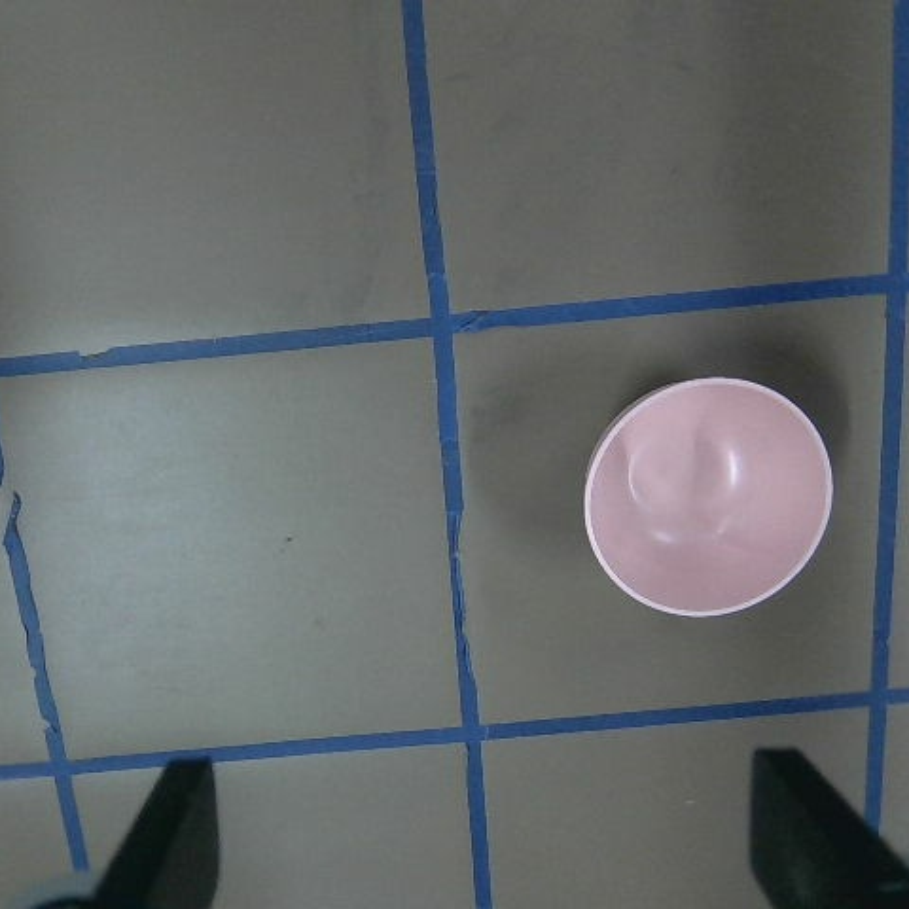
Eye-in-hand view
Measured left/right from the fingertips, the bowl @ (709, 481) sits 14.6 centimetres right.
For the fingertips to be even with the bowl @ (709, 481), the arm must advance 31.6 centimetres.
